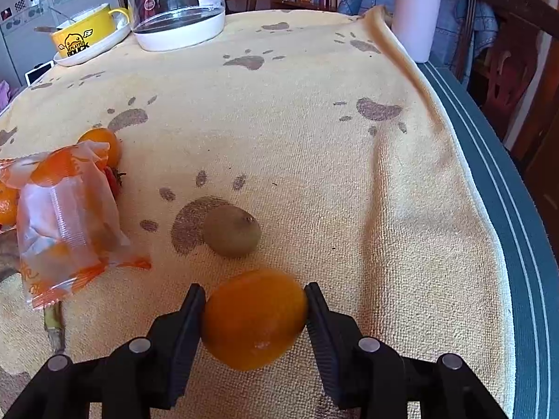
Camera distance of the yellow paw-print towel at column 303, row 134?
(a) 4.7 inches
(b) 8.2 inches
b
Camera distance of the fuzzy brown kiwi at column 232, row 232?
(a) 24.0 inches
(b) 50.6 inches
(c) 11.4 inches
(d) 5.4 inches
d
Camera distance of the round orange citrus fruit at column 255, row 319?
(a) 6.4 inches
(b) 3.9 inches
b
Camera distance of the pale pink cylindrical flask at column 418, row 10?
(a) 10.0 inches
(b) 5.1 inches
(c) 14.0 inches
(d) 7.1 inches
a
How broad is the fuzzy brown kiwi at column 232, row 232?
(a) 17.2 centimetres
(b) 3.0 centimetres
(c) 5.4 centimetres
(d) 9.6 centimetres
b
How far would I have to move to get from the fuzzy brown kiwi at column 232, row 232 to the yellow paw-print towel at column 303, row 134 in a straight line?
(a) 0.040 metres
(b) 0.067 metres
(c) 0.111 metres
c
